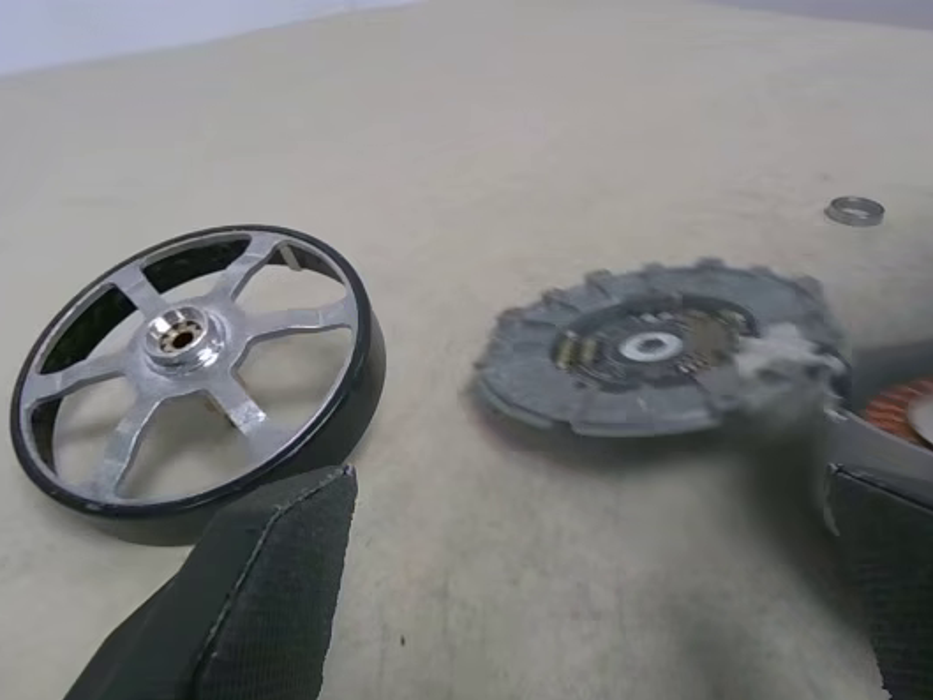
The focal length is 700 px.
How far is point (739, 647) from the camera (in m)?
0.118
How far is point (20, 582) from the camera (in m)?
0.137
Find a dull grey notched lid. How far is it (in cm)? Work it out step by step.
Location: (651, 351)
Edges: (476, 372), (837, 327)
Size in pixels = sqrt((837 - 476)^2 + (372 - 327)^2) = 364 px
Physical size ≈ 8.3 cm
Distance = focal length * physical size / size in pixels = 700 * 8.3 / 364 = 16.0 cm
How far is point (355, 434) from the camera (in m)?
0.151
